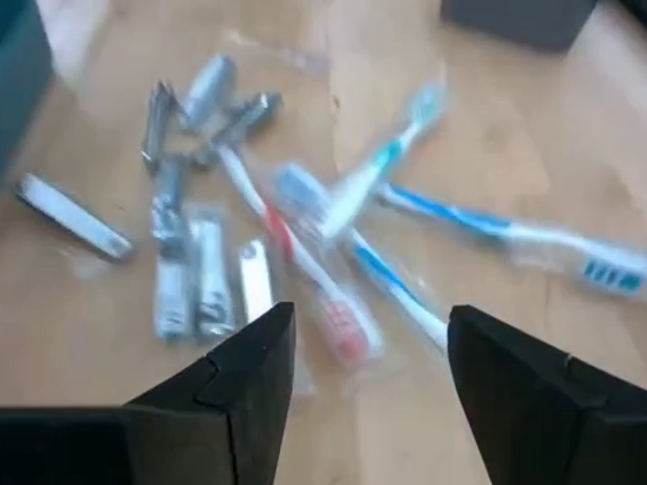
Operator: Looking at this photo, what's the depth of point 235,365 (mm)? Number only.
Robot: 71
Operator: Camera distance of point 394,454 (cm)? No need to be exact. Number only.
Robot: 18
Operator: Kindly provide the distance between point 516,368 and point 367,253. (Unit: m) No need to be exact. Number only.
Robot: 0.16
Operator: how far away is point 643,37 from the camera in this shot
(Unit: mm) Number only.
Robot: 406
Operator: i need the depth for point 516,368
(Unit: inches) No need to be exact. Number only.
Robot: 3
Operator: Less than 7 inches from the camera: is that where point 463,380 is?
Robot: Yes
